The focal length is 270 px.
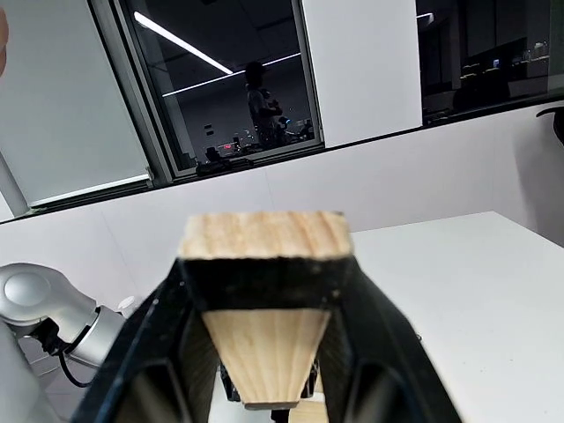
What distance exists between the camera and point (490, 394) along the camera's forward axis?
0.348 metres

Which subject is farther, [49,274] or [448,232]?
[448,232]

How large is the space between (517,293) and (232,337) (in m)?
0.630

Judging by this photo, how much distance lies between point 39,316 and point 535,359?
25.66 inches

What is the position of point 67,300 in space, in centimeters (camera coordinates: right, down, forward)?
(-25.9, 9.2, 33.5)

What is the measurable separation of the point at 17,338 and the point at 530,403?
2.009ft

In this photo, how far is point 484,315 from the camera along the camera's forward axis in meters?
0.468

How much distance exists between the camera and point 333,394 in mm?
71

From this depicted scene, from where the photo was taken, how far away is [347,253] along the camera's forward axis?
6.1cm

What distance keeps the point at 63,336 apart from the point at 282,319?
15.59 inches

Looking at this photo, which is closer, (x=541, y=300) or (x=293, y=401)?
(x=293, y=401)

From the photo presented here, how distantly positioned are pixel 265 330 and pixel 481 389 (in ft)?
1.450

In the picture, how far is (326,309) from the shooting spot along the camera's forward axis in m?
0.067

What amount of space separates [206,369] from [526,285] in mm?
659

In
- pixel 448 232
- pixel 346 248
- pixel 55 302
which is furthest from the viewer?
pixel 448 232

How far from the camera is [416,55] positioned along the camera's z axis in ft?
3.959

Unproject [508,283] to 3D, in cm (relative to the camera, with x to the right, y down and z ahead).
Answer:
(45.8, 10.9, 52.2)

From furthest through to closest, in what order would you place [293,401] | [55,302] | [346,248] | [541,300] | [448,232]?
1. [448,232]
2. [541,300]
3. [55,302]
4. [293,401]
5. [346,248]

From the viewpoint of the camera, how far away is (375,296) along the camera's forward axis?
6.5cm

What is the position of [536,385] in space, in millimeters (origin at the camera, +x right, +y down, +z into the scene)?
(342, 206, 342)

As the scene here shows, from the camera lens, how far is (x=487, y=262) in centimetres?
59.8

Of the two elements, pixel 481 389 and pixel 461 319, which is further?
pixel 461 319

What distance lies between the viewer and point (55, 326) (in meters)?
0.339
